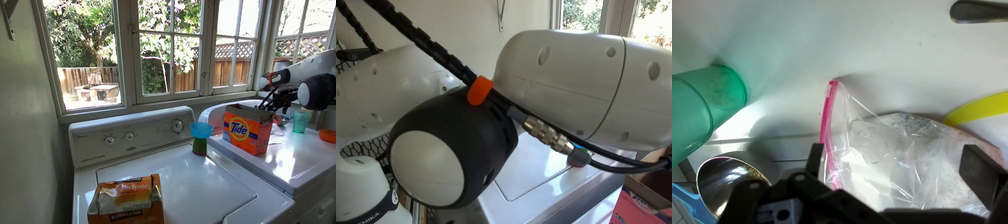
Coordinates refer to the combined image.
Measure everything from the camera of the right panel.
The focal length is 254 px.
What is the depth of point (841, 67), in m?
0.285
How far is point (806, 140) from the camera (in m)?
0.341
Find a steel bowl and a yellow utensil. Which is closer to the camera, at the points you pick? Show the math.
Steel bowl: at (720, 183), depth ≈ 35.1 cm
Yellow utensil: at (1007, 104), depth ≈ 25.9 cm
Comparison: 25.9 < 35.1
Answer: yellow utensil
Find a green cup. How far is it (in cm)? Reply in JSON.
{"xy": [689, 107], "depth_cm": 23.7}
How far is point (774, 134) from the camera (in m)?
0.349
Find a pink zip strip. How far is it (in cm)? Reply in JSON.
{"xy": [827, 114], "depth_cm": 29.1}
